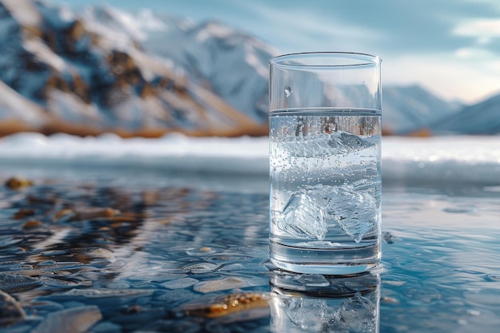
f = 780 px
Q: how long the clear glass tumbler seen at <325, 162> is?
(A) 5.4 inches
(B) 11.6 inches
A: (A)
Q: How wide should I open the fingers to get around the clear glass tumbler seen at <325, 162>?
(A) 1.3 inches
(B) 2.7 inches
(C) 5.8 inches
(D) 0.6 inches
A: (B)
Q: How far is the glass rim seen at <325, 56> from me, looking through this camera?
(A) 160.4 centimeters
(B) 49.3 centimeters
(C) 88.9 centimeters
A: (B)
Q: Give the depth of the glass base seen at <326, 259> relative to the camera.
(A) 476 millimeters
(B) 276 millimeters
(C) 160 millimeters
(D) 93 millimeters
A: (A)
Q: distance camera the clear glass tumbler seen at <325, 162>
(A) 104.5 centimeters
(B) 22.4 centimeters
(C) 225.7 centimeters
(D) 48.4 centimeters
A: (D)
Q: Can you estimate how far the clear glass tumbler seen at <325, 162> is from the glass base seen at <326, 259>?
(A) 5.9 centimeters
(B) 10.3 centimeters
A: (A)
